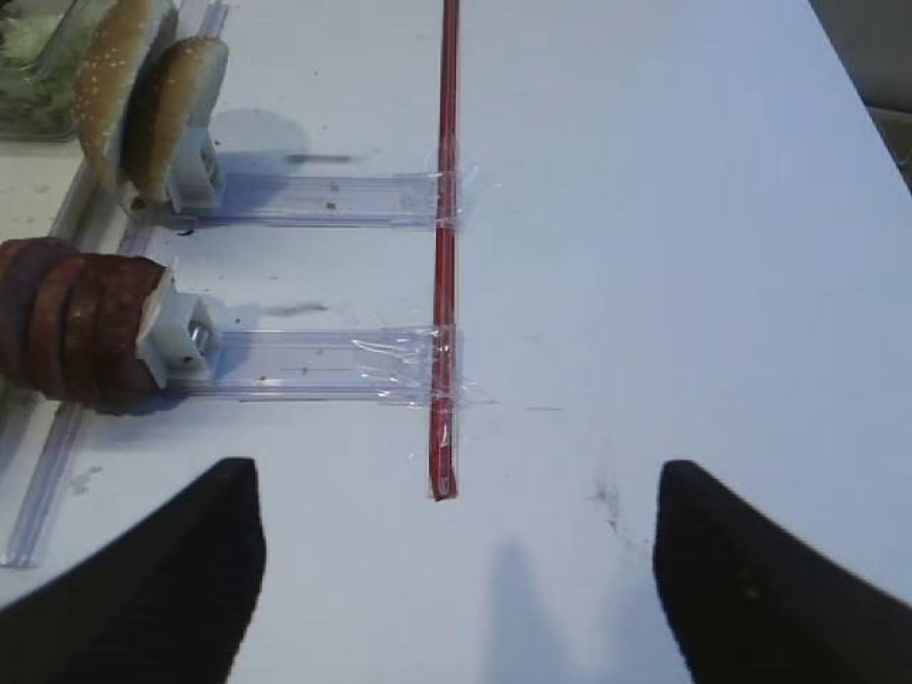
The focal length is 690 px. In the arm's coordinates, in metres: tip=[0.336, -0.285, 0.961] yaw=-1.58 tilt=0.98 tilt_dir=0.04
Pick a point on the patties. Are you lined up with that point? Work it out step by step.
Patties: at (73, 321)
Where the gripper would land if lowered vertically: (485, 666)
Error right in the picture ≈ -0.158 m
Error up in the picture ≈ 0.114 m
Picture right, in the arm's axes = (cos(yaw), sin(yaw)) = (cos(-1.58), sin(-1.58)) = (-0.009, -1.000)
Picture up, in the arm's axes = (-sin(yaw), cos(yaw)) = (1.000, -0.009)
Move = error right × picture right + error up × picture up = -0.158 × (-0.009, -1.000) + 0.114 × (1.000, -0.009) = (0.115, 0.157) m
New position = tip + move = (0.336, -0.285) + (0.115, 0.157) = (0.451, -0.128) m
Length of the move = √(0.115² + 0.157²) = 0.195 m
Lined up (within 0.02 m)? 0.195 ≥ 0.02, so no
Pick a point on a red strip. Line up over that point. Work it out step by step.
Red strip: at (446, 241)
Where the gripper would land if lowered vertically: (485, 666)
Error right in the picture ≈ -0.018 m
Error up in the picture ≈ 0.209 m
Picture right, in the arm's axes = (cos(yaw), sin(yaw)) = (cos(-1.58), sin(-1.58)) = (-0.009, -1.000)
Picture up, in the arm's axes = (-sin(yaw), cos(yaw)) = (1.000, -0.009)
Move = error right × picture right + error up × picture up = -0.018 × (-0.009, -1.000) + 0.209 × (1.000, -0.009) = (0.209, 0.016) m
New position = tip + move = (0.336, -0.285) + (0.209, 0.016) = (0.545, -0.269) m
Length of the move = √(0.209² + 0.016²) = 0.210 m
Already lined up (within 0.02 m)? 0.210 ≥ 0.02, so no
